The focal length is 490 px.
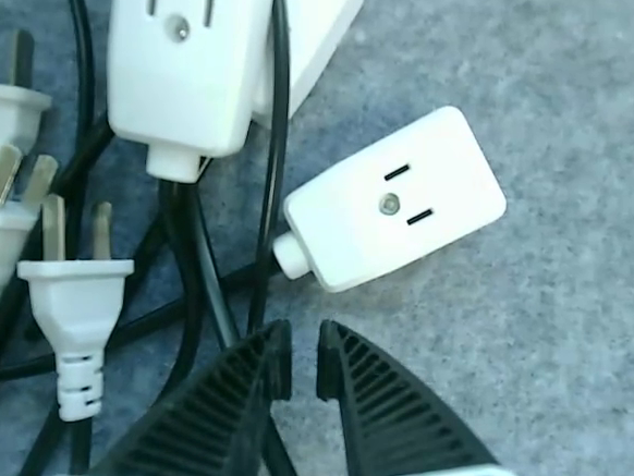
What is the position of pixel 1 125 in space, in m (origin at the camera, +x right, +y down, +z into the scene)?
(-0.081, -0.029, 0.129)

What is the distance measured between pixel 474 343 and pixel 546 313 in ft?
0.072

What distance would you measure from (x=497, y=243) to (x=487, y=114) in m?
0.037

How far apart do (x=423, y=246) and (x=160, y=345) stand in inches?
2.99

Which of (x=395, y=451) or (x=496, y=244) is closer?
(x=395, y=451)

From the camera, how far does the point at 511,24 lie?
0.141 m

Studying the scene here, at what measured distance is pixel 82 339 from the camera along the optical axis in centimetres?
11.6

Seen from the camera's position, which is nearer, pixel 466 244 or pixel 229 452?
pixel 229 452

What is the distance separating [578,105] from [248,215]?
0.099m

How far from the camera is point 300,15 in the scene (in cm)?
12.2

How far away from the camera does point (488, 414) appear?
5.26 inches

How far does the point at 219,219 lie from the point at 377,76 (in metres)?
0.060

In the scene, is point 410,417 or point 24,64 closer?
point 410,417

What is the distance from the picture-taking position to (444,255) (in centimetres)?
13.7

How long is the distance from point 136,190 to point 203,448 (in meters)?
0.080

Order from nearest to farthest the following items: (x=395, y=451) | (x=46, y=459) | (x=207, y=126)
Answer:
(x=395, y=451) < (x=207, y=126) < (x=46, y=459)

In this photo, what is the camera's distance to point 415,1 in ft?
0.466

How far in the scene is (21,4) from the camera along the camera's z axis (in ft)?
0.468

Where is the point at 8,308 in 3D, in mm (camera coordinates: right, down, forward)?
(-80, 18, 130)

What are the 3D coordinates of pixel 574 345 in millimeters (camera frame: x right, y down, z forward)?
(72, 30, 135)

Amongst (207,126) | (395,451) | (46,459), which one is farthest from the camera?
(46,459)

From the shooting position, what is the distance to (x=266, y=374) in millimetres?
106

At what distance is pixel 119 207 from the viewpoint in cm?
13.8
